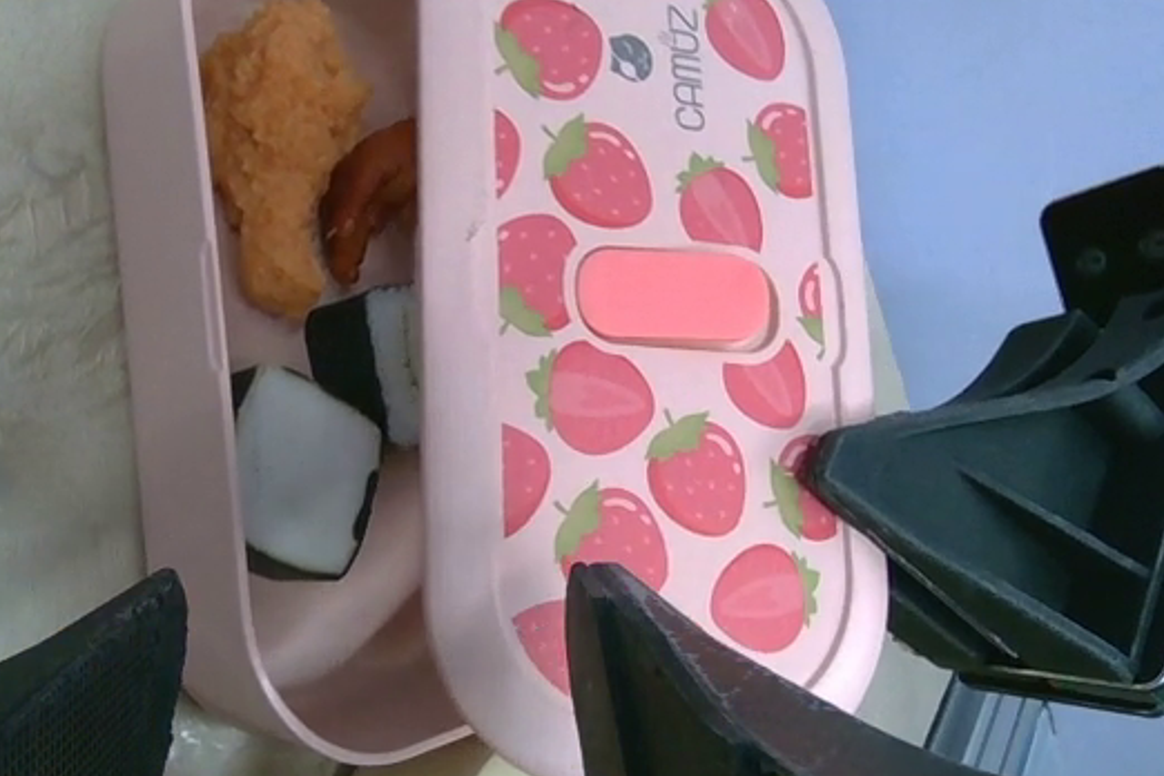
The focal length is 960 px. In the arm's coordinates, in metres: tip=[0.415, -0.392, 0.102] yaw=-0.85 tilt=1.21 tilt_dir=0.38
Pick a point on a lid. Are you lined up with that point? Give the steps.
Lid: at (647, 355)
Spot straight below the gripper: (249, 589)
Offset right in the picture ≈ 0.054 m
Offset up in the picture ≈ 0.045 m
Picture right, in the arm's axes = (cos(yaw), sin(yaw)) = (cos(-0.85), sin(-0.85)) = (0.660, -0.751)
Picture up, in the arm's axes = (-sin(yaw), cos(yaw)) = (0.751, 0.660)
Move = offset right * picture right + offset up * picture up = 0.054 * (0.660, -0.751) + 0.045 * (0.751, 0.660) = (0.069, -0.011) m
Goal = tip + move = (0.415, -0.392) + (0.069, -0.011) = (0.484, -0.403) m
Distance to move = sqrt(0.069^2 + (-0.011)^2) = 0.070 m
Lined up (within 0.02 m)? 0.070 >= 0.02, so no
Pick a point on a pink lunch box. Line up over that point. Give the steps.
Pink lunch box: at (627, 257)
Spot straight below the gripper: (249, 589)
Offset right in the picture ≈ 0.048 m
Offset up in the picture ≈ 0.064 m
Picture right, in the arm's axes = (cos(yaw), sin(yaw)) = (cos(-0.85), sin(-0.85)) = (0.660, -0.751)
Picture up, in the arm's axes = (-sin(yaw), cos(yaw)) = (0.751, 0.660)
Move = offset right * picture right + offset up * picture up = 0.048 * (0.660, -0.751) + 0.064 * (0.751, 0.660) = (0.080, 0.006) m
Goal = tip + move = (0.415, -0.392) + (0.080, 0.006) = (0.495, -0.386) m
Distance to move = sqrt(0.080^2 + 0.006^2) = 0.080 m
Already lined up (within 0.02 m)? 0.080 >= 0.02, so no
